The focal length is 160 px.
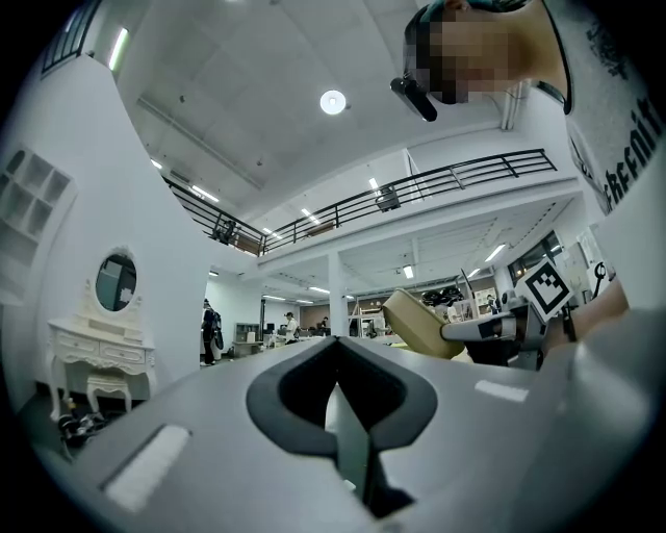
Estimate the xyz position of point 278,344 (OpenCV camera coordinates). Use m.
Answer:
(-2.533, 3.650, 6.307)

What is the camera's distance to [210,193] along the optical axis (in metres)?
4.912

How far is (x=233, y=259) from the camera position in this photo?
3426 millimetres

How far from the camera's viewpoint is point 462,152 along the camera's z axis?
261.5 cm

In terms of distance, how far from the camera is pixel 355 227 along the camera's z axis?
9.143ft

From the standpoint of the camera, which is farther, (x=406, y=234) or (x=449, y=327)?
(x=406, y=234)

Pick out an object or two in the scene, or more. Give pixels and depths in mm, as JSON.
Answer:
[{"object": "container", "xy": [414, 323], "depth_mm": 235}]

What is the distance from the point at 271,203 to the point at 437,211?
4768 millimetres

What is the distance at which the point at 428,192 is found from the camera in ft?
9.107

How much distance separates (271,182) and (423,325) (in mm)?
6159

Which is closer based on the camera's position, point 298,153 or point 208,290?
point 208,290

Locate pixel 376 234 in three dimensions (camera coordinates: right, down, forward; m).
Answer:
(0.706, -0.475, 2.648)

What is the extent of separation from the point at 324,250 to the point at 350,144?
319.7 centimetres

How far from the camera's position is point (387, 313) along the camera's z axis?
0.289 meters

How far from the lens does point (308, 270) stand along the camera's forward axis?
14.850 feet

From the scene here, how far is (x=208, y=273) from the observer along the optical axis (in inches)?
65.61

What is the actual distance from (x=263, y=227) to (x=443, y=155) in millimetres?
7575

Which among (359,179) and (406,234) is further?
(359,179)
